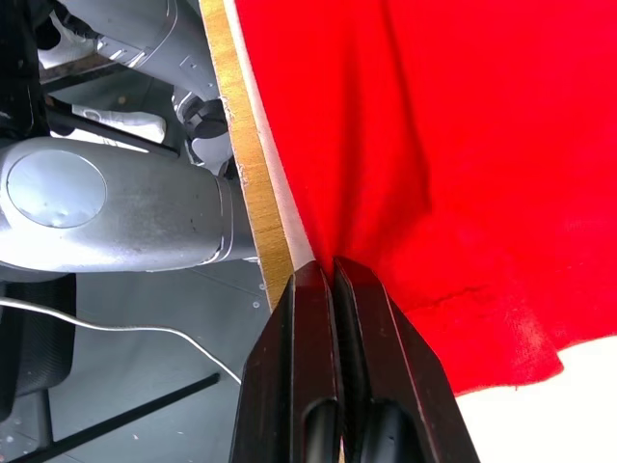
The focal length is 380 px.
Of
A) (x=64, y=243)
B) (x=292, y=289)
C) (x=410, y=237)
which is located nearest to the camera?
(x=292, y=289)

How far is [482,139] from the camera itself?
11.3 cm

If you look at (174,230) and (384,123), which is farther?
(174,230)

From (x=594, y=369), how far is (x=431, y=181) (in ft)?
0.207

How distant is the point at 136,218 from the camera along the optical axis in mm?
255

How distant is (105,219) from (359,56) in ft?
0.657

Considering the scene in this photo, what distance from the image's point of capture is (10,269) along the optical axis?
24.1 cm

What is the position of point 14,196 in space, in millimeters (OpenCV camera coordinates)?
(-168, -19, 213)

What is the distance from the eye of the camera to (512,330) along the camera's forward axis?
0.096 m

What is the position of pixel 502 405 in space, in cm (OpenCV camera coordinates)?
(4.9, 4.4, 9.4)

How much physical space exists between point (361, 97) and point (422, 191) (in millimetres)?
33

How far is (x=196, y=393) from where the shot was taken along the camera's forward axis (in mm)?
859

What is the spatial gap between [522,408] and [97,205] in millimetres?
241

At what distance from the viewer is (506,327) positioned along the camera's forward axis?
9.6 centimetres

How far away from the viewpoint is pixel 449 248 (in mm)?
103

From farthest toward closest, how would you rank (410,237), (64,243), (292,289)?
1. (64,243)
2. (410,237)
3. (292,289)

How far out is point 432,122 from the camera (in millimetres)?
114

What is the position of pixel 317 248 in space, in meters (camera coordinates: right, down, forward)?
(0.002, 0.005, 0.104)

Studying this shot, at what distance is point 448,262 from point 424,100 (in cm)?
5.0

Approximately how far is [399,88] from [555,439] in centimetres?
10.3

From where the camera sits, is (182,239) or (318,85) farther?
(182,239)

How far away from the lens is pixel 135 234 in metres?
0.255

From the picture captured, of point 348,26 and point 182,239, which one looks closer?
point 348,26
